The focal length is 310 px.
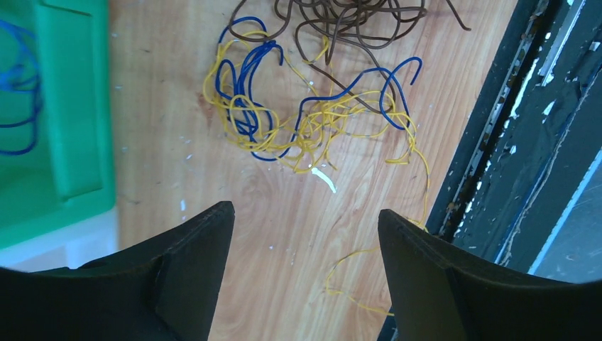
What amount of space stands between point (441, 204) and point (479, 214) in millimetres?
42

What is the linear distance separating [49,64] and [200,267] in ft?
0.383

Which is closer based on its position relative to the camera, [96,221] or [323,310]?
[96,221]

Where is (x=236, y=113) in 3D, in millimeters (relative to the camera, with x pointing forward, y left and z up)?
(207, 47, 41)

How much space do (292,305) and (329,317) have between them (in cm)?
4.4

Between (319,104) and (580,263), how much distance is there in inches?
14.85

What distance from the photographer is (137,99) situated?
19.0 centimetres

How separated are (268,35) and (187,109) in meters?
0.070

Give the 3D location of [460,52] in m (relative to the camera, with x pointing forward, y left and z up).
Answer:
(0.226, -0.114, 0.090)

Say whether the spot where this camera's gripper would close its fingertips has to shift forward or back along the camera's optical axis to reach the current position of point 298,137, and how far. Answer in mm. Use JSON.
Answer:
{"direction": "forward", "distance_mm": 74}

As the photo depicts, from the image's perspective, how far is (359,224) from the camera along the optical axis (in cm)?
26.7

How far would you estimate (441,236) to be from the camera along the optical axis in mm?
306

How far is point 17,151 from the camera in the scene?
182 mm

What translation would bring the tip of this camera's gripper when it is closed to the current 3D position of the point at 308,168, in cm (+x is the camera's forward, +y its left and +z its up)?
(8.5, -0.2, 2.3)

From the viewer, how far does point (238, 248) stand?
0.250 m

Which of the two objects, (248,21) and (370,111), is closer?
(248,21)

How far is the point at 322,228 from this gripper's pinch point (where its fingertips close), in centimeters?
11.5

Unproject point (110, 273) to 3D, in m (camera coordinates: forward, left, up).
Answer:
(0.060, 0.039, -0.020)

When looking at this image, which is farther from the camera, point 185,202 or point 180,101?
point 185,202

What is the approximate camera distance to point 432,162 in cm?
25.9

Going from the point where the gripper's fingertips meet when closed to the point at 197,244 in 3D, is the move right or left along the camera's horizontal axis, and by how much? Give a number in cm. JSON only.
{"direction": "left", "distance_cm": 3.6}

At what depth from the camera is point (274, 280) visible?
271 mm

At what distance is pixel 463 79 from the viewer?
0.235 meters

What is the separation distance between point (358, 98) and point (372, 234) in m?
0.123

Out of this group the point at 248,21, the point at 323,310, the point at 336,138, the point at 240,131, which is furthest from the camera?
the point at 323,310

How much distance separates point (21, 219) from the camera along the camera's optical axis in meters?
0.143

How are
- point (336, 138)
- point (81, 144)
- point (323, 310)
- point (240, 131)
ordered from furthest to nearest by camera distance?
1. point (323, 310)
2. point (336, 138)
3. point (240, 131)
4. point (81, 144)
